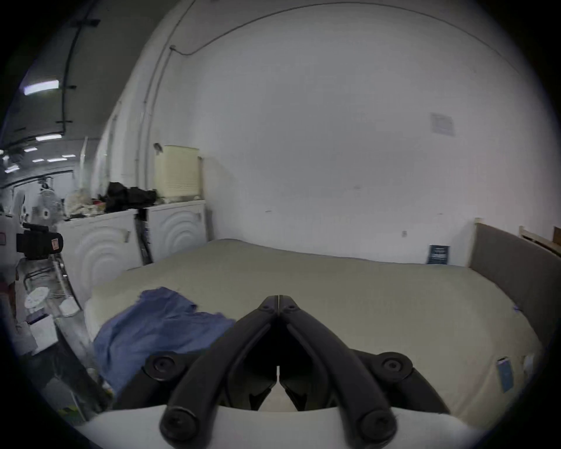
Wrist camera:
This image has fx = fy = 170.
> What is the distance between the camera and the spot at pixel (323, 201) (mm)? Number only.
1089
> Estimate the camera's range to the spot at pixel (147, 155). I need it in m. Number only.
1.418
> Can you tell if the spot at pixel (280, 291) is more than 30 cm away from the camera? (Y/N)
Y
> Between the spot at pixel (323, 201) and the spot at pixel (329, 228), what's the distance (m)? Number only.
0.186
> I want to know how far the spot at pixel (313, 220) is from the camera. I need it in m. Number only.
1.135
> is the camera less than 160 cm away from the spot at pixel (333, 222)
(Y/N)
Y
